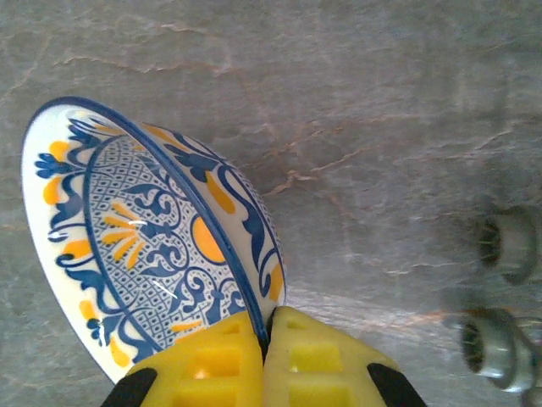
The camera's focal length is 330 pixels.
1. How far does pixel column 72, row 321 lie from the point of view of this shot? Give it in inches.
The camera is 5.6 inches from pixel column 72, row 321.
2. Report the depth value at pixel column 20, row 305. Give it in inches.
9.2 inches or so.
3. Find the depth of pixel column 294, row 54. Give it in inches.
Roughly 6.5 inches.
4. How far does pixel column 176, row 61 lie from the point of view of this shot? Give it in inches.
I'd estimate 6.9 inches.
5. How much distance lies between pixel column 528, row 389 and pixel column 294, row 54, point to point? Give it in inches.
I'd say 7.1 inches.
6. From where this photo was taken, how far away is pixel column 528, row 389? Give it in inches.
That's 5.4 inches.
